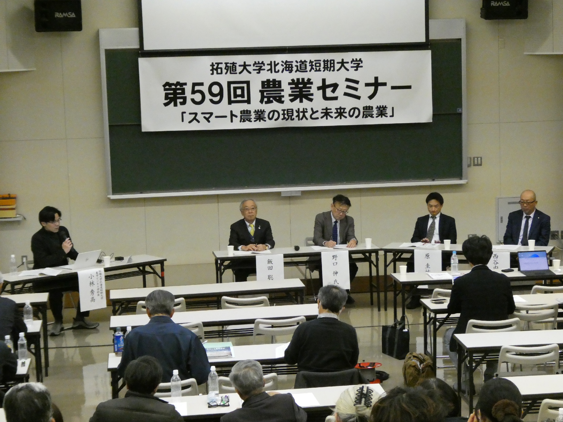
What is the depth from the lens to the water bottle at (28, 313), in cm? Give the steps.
Edge pixels: (27, 300), (28, 326)
Actual size parallel to the image plane ≈ 21.4 cm
Size in pixels = sqrt((28 - 27)^2 + (326 - 300)^2) = 26 px
Focal length ≈ 1280 px
Distance from the camera = focal length * actual size / size in pixels = 1280 * 21.4 / 26 = 1053.5 cm
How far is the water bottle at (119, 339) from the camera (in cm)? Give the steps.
Edge pixels: (118, 327), (118, 355)
Actual size parallel to the image plane ≈ 21.3 cm
Size in pixels = 355 - 327 = 28 px
Distance from the camera = focal length * actual size / size in pixels = 1280 * 21.3 / 28 = 973.7 cm
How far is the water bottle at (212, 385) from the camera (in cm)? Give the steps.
Edge pixels: (212, 366), (213, 400)
Actual size parallel to the image plane ≈ 22.2 cm
Size in pixels = sqrt((213 - 212)^2 + (400 - 366)^2) = 34 px
Distance from the camera = focal length * actual size / size in pixels = 1280 * 22.2 / 34 = 835.8 cm
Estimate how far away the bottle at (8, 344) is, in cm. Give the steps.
Edge pixels: (5, 335), (12, 353)
Actual size parallel to the image plane ≈ 13.9 cm
Size in pixels = sqrt((12 - 5)^2 + (353 - 335)^2) = 19 px
Distance from the camera = focal length * actual size / size in pixels = 1280 * 13.9 / 19 = 936.4 cm
